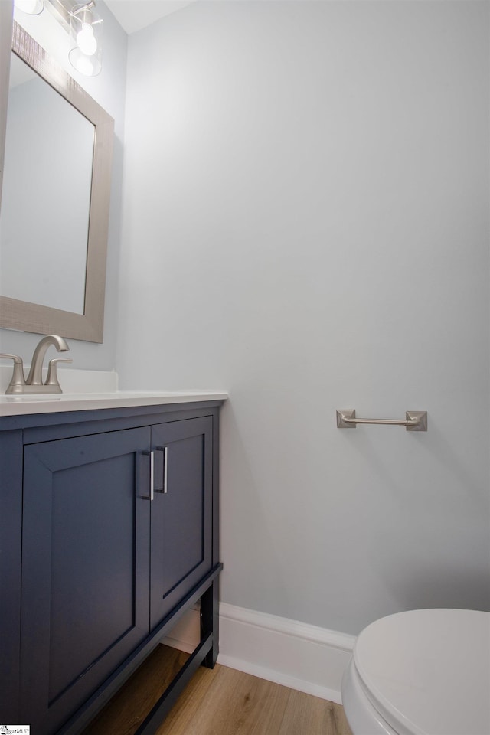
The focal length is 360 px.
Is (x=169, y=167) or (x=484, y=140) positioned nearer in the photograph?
(x=484, y=140)

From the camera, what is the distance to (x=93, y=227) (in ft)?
4.64

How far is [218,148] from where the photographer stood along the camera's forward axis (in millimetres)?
1401

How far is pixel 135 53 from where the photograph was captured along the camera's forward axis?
5.27 ft

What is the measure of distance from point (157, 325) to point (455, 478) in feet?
3.79

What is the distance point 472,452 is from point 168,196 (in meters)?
1.41

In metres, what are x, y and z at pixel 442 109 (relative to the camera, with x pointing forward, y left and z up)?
(1.10, -0.60, 0.78)

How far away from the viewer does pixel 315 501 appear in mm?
1190

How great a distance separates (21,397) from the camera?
34.9 inches

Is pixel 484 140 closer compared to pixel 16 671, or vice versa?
pixel 16 671

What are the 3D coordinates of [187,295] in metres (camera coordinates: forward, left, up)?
(1.42, 0.23, 0.28)

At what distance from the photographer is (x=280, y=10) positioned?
1.33 m

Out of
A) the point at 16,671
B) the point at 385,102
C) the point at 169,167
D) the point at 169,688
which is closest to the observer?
the point at 16,671

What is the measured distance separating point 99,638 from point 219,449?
2.18 feet

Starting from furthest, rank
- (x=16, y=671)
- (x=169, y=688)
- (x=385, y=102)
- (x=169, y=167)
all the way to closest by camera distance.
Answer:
(x=169, y=167)
(x=385, y=102)
(x=169, y=688)
(x=16, y=671)

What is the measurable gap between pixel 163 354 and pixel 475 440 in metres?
1.09

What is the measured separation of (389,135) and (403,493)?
1.12m

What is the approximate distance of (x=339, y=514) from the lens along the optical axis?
3.81 ft

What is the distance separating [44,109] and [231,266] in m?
0.79

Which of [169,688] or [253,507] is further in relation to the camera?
[253,507]

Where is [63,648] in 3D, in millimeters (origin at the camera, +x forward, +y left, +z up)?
(662, 331, -512)

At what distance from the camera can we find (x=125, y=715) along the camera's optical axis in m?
1.04
